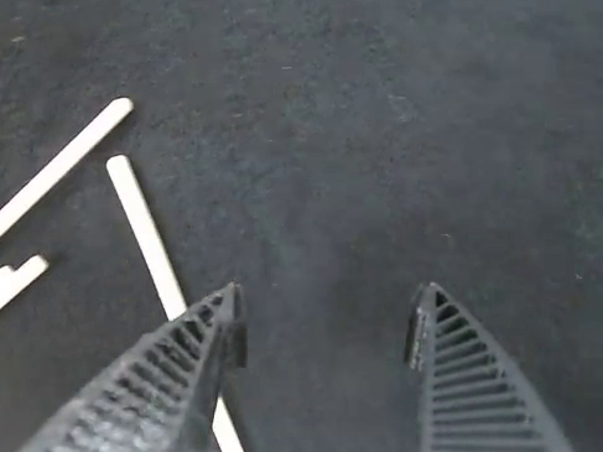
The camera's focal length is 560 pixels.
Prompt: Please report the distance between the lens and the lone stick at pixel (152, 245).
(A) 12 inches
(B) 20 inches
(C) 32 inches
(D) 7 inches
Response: D

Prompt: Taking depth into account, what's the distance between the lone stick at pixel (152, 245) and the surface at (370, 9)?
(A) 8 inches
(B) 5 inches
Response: B

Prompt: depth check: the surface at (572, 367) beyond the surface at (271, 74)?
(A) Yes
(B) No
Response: B

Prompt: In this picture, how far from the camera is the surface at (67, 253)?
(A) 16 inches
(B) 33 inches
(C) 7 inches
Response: C

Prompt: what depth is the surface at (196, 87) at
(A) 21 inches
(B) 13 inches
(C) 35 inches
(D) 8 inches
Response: D

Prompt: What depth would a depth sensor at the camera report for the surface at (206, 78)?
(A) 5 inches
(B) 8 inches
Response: B

